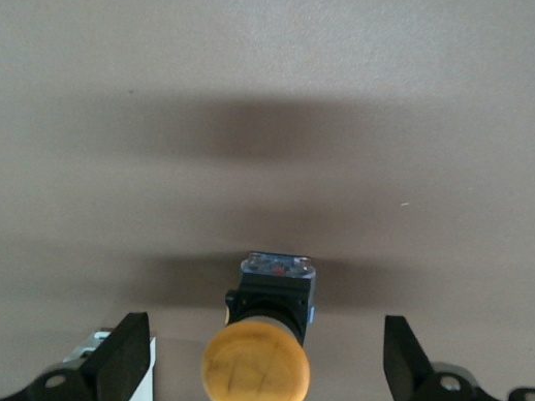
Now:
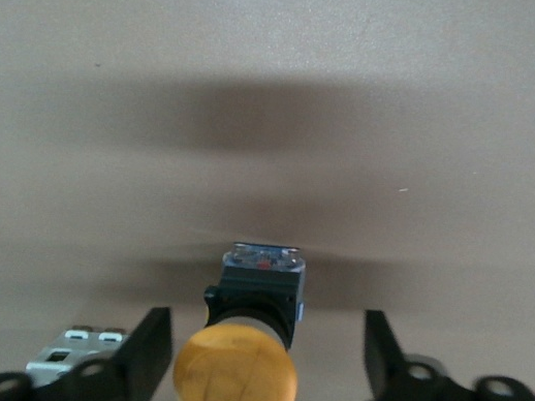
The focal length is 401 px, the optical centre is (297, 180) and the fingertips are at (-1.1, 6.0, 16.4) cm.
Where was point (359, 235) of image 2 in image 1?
[366, 244]
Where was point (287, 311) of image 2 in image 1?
[300, 313]
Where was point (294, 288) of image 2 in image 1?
[306, 293]
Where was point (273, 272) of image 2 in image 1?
[286, 278]
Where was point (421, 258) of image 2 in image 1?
[425, 266]
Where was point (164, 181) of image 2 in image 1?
[184, 193]
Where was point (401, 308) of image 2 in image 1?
[407, 310]
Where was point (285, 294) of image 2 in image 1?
[298, 297]
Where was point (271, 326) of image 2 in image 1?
[286, 325]
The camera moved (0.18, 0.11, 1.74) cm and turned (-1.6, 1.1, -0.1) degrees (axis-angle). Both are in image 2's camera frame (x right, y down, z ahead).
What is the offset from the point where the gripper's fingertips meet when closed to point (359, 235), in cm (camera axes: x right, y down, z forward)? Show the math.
In image 1: (366, 244)
Lens distortion: small
Without the rotation = (366, 244) rotated by (1.6, -1.1, 0.1) degrees = (358, 232)
Disparity in y = 232 - 235 = -3 px, too small to triangulate
Depth by eye: about 19.1 cm
Right of the camera = (x - centre x) * depth / focal length = (359 - 297) * 19.1 / 401 = 3.0 cm
Down from the camera = (y - centre y) * depth / focal length = (235 - 180) * 19.1 / 401 = 2.6 cm
From the fingertips = (right, down, depth) - fingertips = (3.0, 2.6, 19.1) - (-1.1, 6.0, 16.4) = (4.1, -3.4, 2.7) cm
Would the fingertips close on that exact spot? no
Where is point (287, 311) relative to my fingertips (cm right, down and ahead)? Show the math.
In image 1: (300, 313)
Lens distortion: small
Without the rotation = (300, 313) rotated by (1.6, -1.1, 0.1) degrees = (292, 301)
Disparity in y = 301 - 311 = -10 px
Pixels from centre = 301 - 180 = 121 px
Depth = (focal length * move down - pixels from centre * move ahead) / disparity = (401 * 0.11 - 121 * 1.74) / (-10) = (44.11 - 210.54) / (-10) = -166.43 / (-10) = 16.6 cm
Right of the camera = (x - centre x) * depth / focal length = (287 - 297) * 16.6 / 401 = -0.4 cm
Down from the camera = (y - centre y) * depth / focal length = (311 - 180) * 16.6 / 401 = 5.4 cm
From the fingertips = (right, down, depth) - fingertips = (-0.4, 5.4, 16.6) - (-1.1, 6.0, 16.4) = (0.7, -0.6, 0.2) cm
Would the fingertips close on that exact spot? yes
